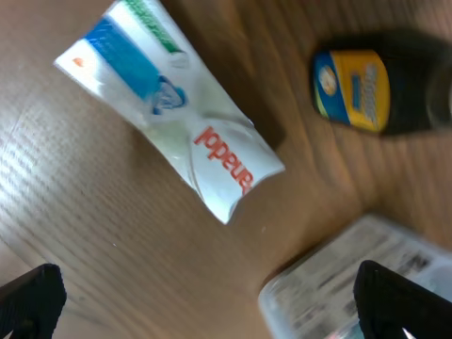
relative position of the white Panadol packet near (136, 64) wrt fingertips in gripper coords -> Move 28 mm left, 55 mm up and 70 mm forward.
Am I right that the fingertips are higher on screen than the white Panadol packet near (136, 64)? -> No.
